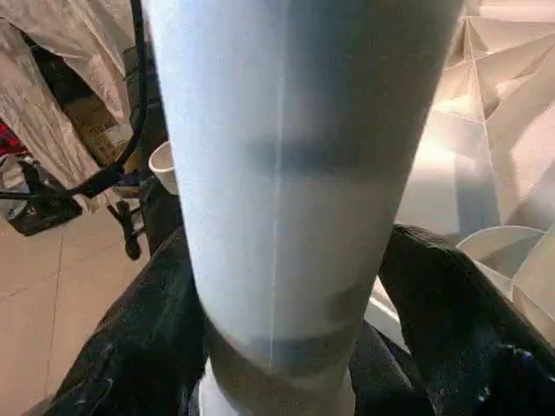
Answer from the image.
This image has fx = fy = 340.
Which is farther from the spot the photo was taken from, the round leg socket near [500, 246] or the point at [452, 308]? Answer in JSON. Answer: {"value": "round leg socket near [500, 246]"}
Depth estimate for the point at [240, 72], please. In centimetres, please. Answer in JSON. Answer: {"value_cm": 4.3}
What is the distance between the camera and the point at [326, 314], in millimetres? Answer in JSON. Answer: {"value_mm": 69}
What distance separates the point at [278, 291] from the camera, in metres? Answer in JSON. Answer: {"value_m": 0.063}
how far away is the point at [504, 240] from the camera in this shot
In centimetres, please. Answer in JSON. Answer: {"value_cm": 17.9}
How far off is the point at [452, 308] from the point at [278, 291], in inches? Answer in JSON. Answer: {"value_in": 1.5}
